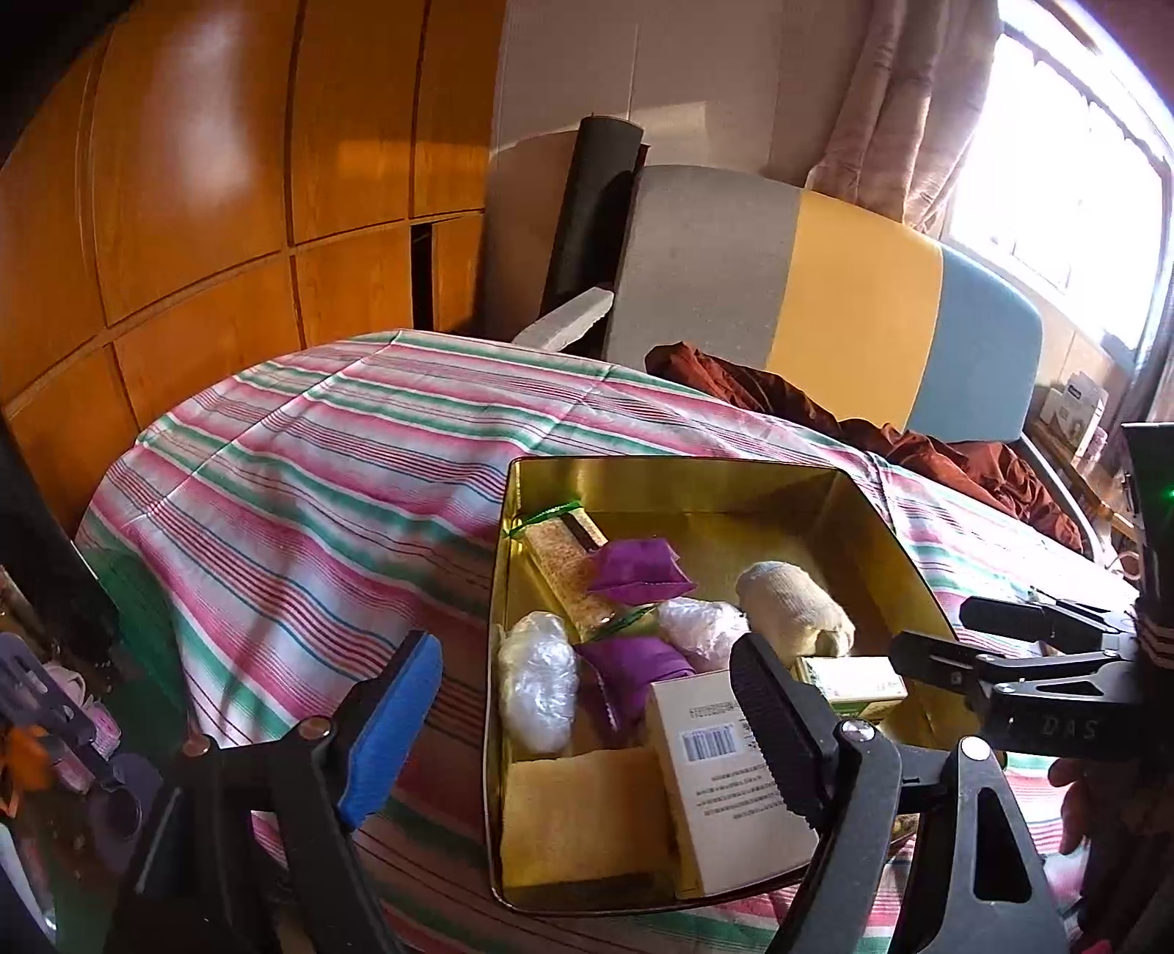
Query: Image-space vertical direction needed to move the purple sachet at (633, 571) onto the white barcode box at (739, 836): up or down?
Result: down
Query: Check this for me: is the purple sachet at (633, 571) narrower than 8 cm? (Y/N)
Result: Y
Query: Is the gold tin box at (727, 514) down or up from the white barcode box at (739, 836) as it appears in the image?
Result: up
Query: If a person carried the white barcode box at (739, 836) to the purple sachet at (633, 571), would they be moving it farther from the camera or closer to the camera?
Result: farther
